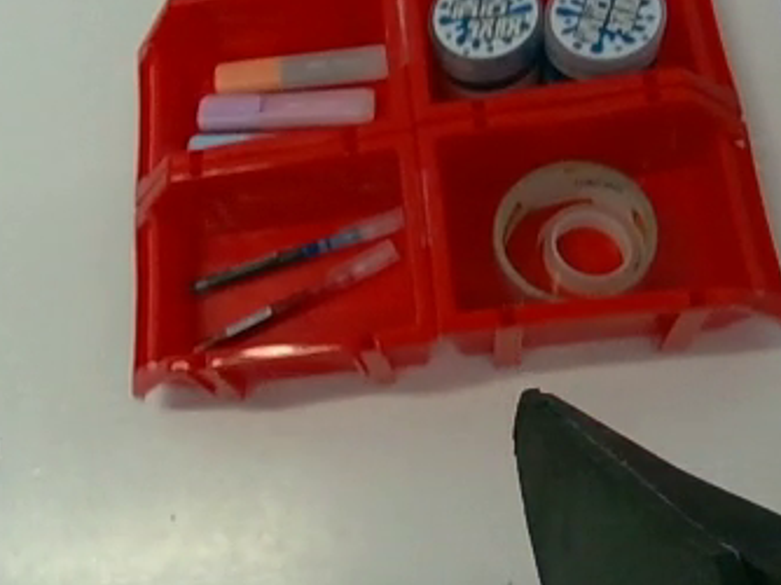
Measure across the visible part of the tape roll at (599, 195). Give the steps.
Real size ≈ 8.4 cm
Edge pixels: (495, 237), (656, 223)
Apparent size = √((656 − 495)² + (237 − 223)²) = 162 px
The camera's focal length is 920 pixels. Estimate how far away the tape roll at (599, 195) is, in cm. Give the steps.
Depth = focal length × real size ÷ apparent size = 920 × 8.4 ÷ 162 = 47.7 cm
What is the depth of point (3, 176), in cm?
64.0
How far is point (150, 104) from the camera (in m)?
0.580
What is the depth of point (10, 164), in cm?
64.2
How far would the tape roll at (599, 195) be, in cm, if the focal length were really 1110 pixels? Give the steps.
Depth = focal length × real size ÷ apparent size = 1110 × 8.4 ÷ 162 = 57.6 cm
